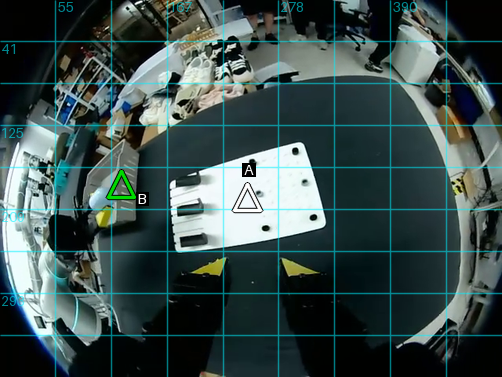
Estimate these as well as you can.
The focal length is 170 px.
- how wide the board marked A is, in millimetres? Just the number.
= 158
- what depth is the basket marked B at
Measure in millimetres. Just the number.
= 338
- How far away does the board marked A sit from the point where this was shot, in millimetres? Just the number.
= 294
